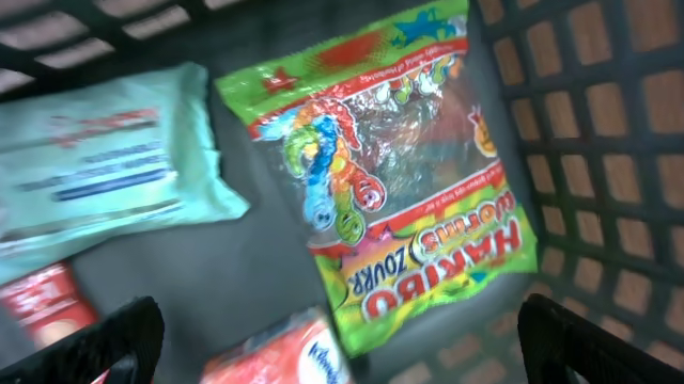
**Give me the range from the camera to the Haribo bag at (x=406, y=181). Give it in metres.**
0.185 m

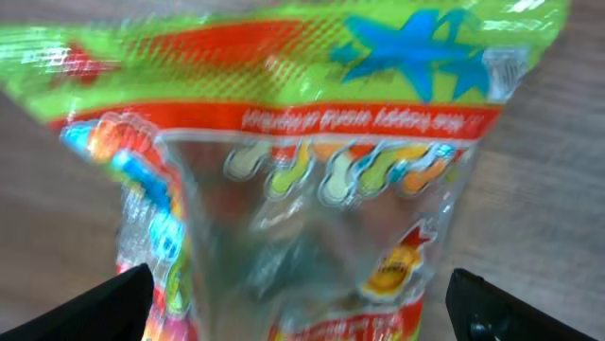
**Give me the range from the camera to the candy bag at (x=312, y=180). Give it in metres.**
0.103 m

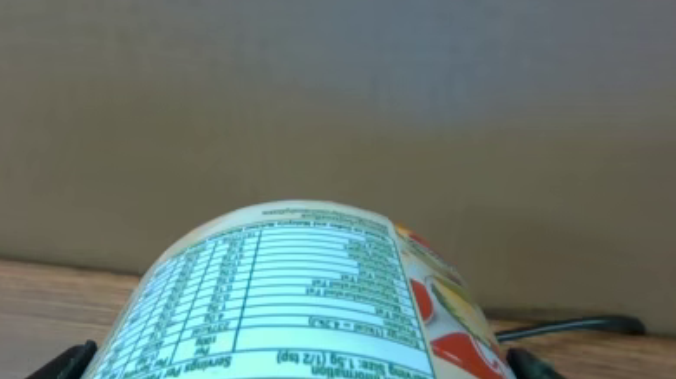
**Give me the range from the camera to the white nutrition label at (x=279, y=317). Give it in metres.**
0.069 m

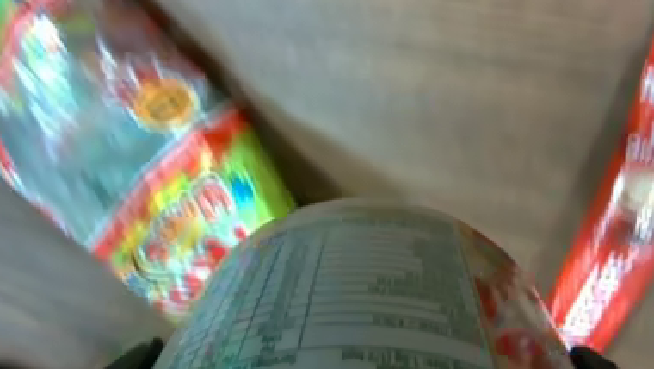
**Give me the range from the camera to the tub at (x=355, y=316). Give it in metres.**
0.070 m

